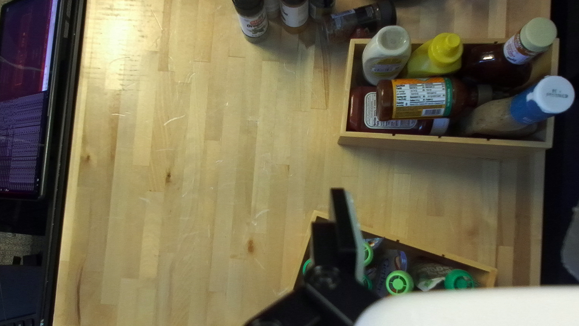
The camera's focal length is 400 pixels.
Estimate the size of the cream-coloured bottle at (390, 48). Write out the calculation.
Actual size ≈ 9.0 cm
Edge pixels: (366, 80), (405, 30)
Apparent size = √((405 - 366)² + (80 - 30)²) = 63 px
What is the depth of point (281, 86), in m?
0.650
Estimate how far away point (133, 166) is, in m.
0.644
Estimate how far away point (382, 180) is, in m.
0.640
